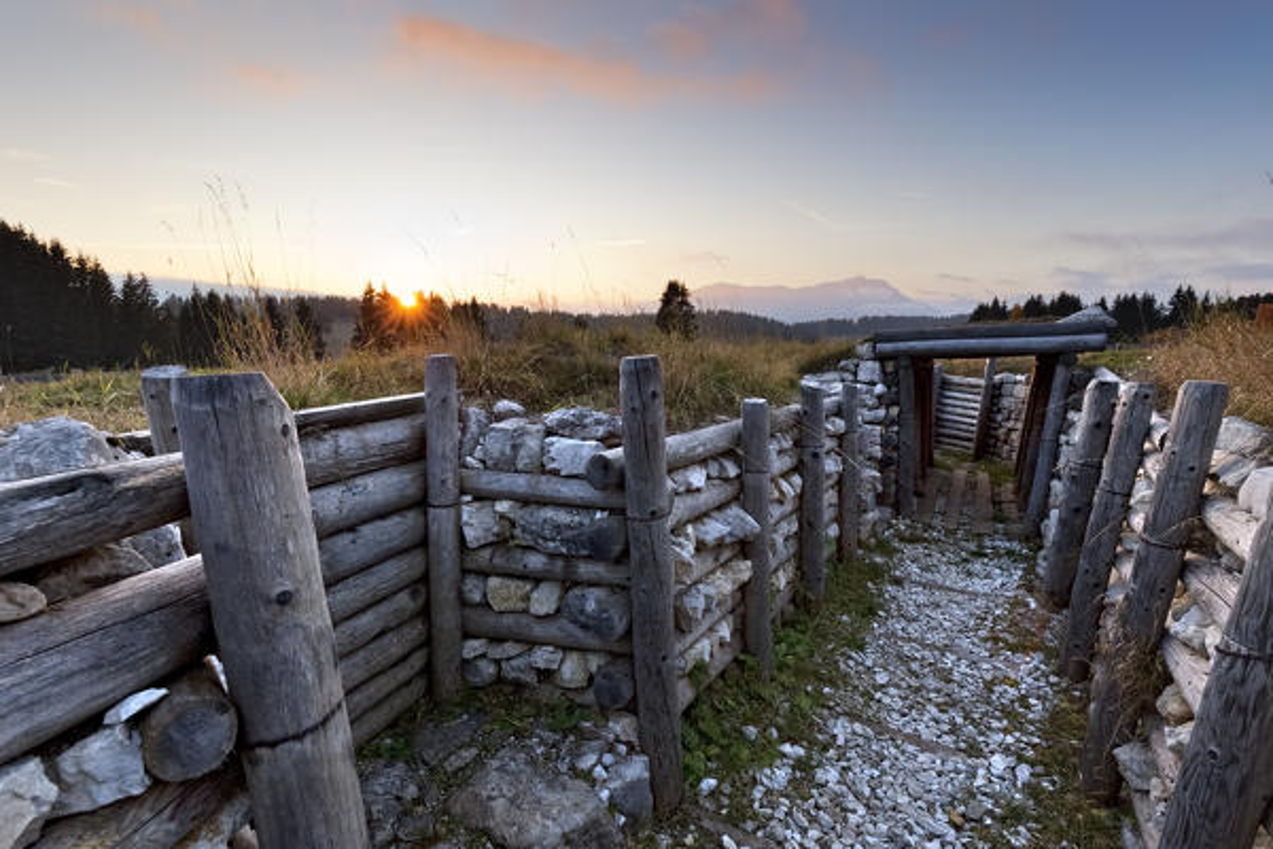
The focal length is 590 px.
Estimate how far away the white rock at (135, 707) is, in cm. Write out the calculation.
Opposite edges: (102, 725), (163, 687)
Actual size ≈ 17.8 cm
Size in pixels = sqrt((163 - 102)^2 + (725 - 687)^2) = 72 px
Distance from the camera = focal length * actual size / size in pixels = 590 * 17.8 / 72 = 145.9 cm
